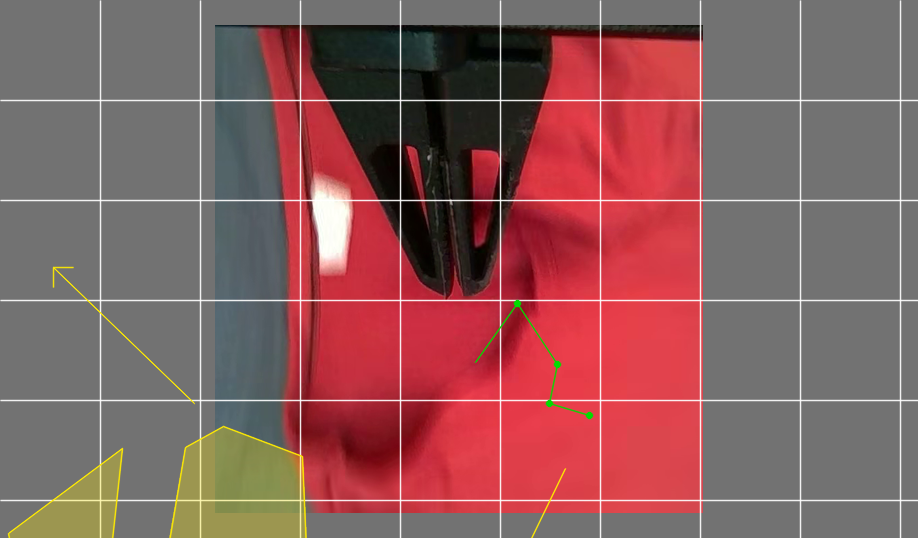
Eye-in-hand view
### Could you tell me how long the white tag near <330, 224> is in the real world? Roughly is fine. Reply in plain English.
I'd put the white tag near <330, 224> at 42 millimetres.

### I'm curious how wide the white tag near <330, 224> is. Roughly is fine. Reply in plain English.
Approximately 15 millimetres.

